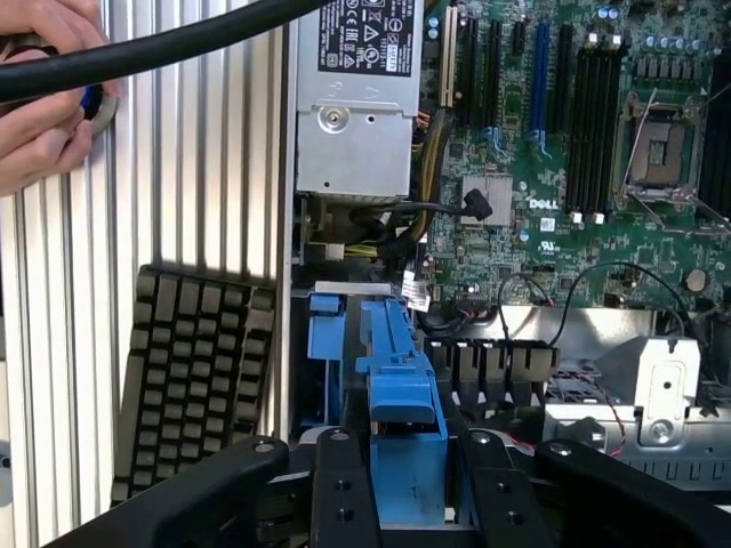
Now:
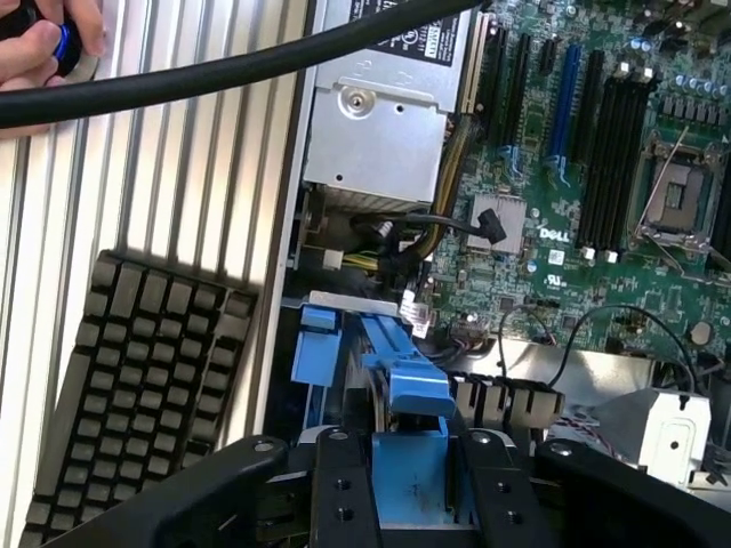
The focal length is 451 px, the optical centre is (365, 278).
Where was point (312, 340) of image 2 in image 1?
[321, 323]
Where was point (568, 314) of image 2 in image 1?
[564, 276]
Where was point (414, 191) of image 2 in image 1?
[392, 187]
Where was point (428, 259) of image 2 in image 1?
[423, 241]
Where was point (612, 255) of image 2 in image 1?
[599, 216]
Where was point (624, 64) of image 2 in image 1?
[592, 35]
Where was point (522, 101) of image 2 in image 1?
[499, 83]
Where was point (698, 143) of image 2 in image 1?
[676, 99]
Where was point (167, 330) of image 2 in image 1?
[204, 328]
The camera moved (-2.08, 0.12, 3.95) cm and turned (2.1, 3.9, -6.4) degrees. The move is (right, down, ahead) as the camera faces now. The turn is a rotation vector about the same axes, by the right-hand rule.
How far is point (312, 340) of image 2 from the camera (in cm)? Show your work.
Match in image 1: (321, 323)
Lens distortion: small
Corrected for the turn = (321, 323) rotated by (-2.1, -3.9, 6.4) degrees = (284, 333)
Shift in x = 284 − 312 = -28 px
Pixels from centre = 284 − 365 = -81 px
Depth = (focal length × move right − pixels from centre × move ahead) / shift = (451 × (-2.08) − (-81) × 3.95) / (-28) = (-938.08 − (-319.95)) / (-28) = -618.13 / (-28) = 22.1 cm
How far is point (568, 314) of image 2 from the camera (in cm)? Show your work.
Match in image 1: (564, 276)
Lens distortion: small
Corrected for the turn = (564, 276) rotated by (-2.1, -3.9, 6.4) degrees = (527, 312)
Shift in x = 527 − 568 = -41 px
Pixels from centre = 527 − 365 = 162 px
Depth = (focal length × move right − pixels from centre × move ahead) / shift = (451 × (-2.08) − 162 × 3.95) / (-41) = (-938.08 − 639.9) / (-41) = -1577.98 / (-41) = 38.5 cm
